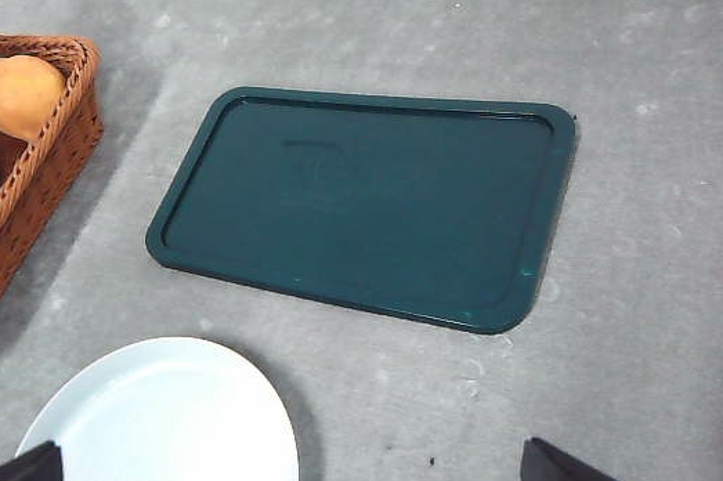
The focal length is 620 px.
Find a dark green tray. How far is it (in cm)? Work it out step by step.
Position in the image: (401, 208)
Edges: (186, 155), (551, 225)
Size in pixels = sqrt((551 - 186)^2 + (225 - 155)^2) = 372 px
True size ≈ 26.3 cm
Depth = focal length * true size / size in pixels = 620 * 26.3 / 372 = 43.8 cm
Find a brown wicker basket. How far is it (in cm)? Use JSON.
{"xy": [39, 170], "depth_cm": 46.1}
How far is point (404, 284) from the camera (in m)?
0.375
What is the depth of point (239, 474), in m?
0.350
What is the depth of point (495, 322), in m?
0.344
